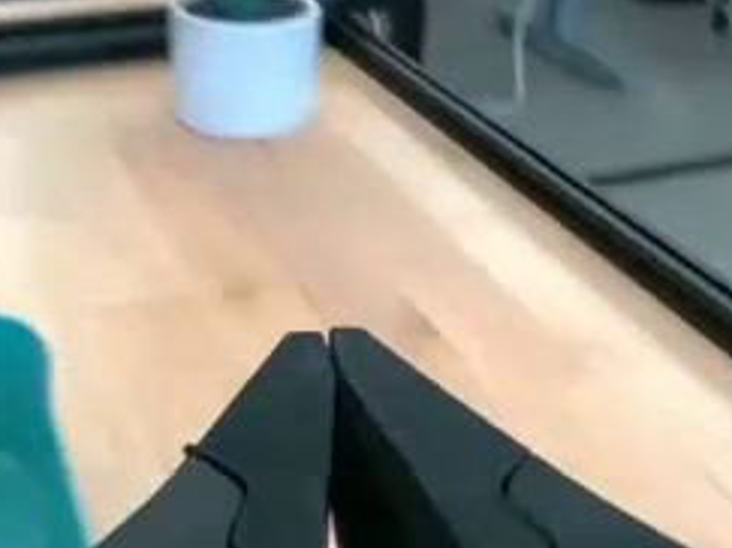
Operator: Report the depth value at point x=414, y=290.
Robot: 454 millimetres
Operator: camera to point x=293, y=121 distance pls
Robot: 586 millimetres
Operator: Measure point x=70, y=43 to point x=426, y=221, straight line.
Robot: 297 millimetres
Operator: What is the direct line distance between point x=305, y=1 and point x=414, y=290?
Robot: 223 millimetres
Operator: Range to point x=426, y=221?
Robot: 509 millimetres
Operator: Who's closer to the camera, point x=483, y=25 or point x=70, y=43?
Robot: point x=70, y=43
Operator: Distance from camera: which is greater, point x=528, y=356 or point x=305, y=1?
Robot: point x=305, y=1
